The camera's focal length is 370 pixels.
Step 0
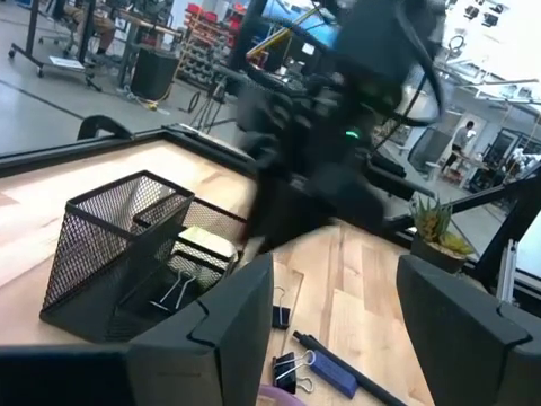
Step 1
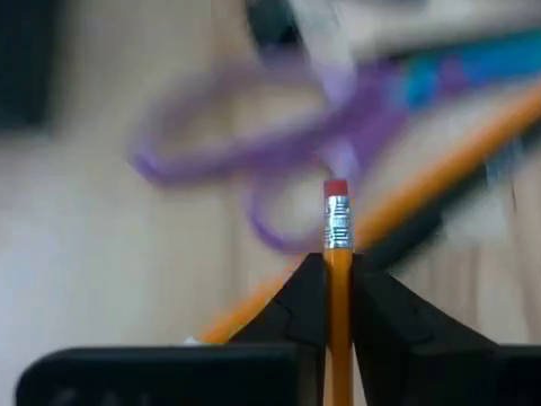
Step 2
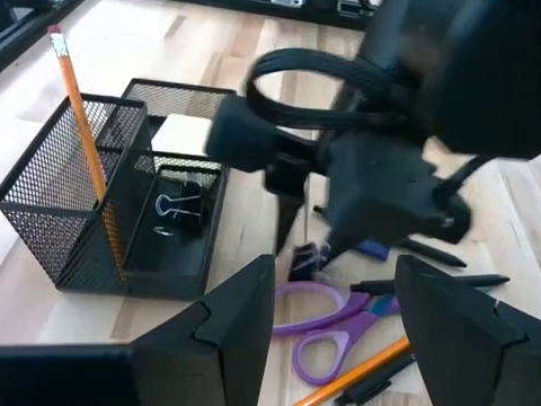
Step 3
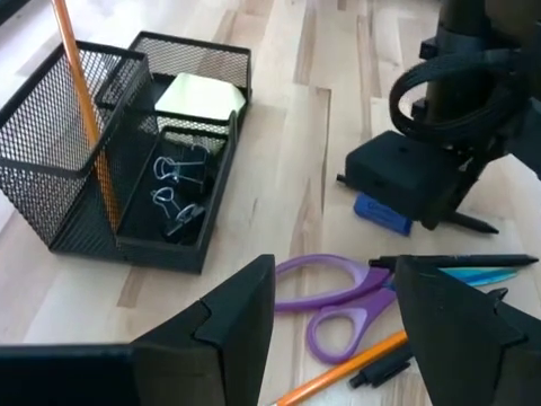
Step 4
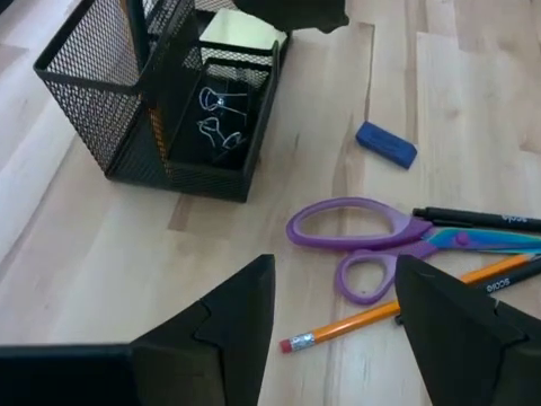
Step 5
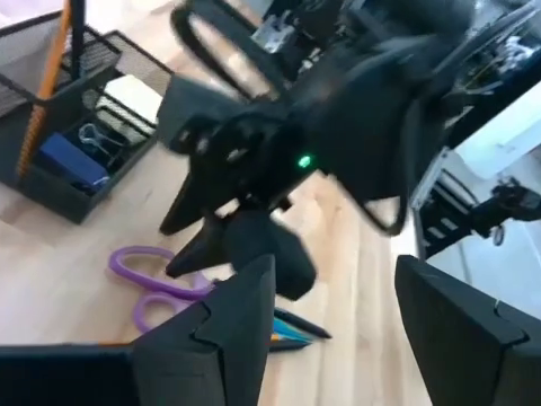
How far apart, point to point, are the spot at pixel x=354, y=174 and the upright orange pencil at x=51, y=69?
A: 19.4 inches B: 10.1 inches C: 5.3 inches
B: 10.1 inches
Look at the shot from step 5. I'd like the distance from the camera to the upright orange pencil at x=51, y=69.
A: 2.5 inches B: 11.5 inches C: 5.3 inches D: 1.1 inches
B: 11.5 inches
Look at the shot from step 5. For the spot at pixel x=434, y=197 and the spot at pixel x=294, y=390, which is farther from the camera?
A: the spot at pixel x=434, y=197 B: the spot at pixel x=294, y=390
A: the spot at pixel x=434, y=197
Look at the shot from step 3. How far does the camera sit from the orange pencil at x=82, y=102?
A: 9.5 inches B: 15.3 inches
A: 9.5 inches
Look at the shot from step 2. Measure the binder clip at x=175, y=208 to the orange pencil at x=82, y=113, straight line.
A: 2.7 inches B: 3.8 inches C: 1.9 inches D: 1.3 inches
B: 3.8 inches
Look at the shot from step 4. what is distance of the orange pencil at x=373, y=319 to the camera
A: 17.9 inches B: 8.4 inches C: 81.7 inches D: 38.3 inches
B: 8.4 inches
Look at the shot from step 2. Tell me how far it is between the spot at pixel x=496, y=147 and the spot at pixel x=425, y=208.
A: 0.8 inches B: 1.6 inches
B: 1.6 inches
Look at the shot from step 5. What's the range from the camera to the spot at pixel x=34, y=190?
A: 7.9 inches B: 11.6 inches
B: 11.6 inches
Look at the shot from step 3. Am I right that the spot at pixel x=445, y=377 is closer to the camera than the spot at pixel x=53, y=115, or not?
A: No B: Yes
B: Yes
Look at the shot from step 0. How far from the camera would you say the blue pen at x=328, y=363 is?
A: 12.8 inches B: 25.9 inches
A: 12.8 inches
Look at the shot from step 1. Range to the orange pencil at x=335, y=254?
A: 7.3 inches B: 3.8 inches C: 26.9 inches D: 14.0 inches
B: 3.8 inches
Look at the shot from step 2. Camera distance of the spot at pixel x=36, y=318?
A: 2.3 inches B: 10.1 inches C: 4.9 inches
B: 10.1 inches
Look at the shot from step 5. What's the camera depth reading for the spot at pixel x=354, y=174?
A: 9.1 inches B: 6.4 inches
B: 6.4 inches
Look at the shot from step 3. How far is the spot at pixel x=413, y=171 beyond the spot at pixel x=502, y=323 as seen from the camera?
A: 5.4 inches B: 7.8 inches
A: 5.4 inches
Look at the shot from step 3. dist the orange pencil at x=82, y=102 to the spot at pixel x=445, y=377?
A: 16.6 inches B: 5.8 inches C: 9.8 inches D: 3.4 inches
C: 9.8 inches
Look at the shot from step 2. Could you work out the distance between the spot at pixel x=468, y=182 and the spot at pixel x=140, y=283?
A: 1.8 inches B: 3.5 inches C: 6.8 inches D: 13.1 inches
D: 13.1 inches
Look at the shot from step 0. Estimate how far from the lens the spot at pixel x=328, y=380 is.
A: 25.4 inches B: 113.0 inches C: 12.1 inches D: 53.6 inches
C: 12.1 inches
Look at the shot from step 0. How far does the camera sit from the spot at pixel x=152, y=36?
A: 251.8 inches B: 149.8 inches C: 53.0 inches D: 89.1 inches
B: 149.8 inches
